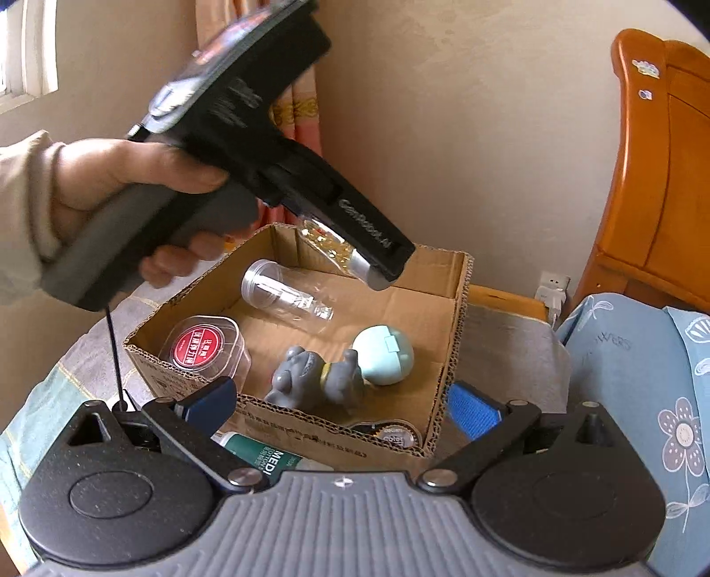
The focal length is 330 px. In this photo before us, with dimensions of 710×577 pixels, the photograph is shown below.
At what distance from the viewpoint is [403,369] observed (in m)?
0.268

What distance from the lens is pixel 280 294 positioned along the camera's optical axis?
12.99 inches

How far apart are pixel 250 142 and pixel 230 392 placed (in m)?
0.099

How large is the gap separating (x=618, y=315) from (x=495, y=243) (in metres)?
0.420

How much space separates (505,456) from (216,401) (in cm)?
9.4

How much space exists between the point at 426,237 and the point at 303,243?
0.612 metres

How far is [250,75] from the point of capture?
0.102m

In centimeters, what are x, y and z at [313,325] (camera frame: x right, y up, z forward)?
(-3.2, -2.2, 34.3)

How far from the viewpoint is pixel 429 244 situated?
943 mm

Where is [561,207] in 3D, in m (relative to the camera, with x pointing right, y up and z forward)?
(0.556, 0.248, 0.687)

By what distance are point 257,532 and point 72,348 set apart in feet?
1.482

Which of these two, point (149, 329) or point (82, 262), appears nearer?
point (82, 262)

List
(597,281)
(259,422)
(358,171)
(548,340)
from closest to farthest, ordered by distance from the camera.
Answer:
(259,422) < (548,340) < (597,281) < (358,171)

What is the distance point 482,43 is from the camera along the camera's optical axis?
0.549 metres

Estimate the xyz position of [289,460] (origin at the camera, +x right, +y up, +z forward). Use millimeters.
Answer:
(-36, -103, 200)

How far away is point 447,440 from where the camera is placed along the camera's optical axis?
0.815 ft

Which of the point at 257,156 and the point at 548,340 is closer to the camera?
the point at 257,156

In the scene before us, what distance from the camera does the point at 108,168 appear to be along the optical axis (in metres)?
0.106

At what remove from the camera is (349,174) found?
924 mm

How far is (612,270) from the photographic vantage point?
525mm

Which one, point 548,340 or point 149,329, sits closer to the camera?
point 149,329

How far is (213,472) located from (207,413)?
0.161ft

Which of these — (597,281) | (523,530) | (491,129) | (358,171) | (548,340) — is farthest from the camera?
(358,171)
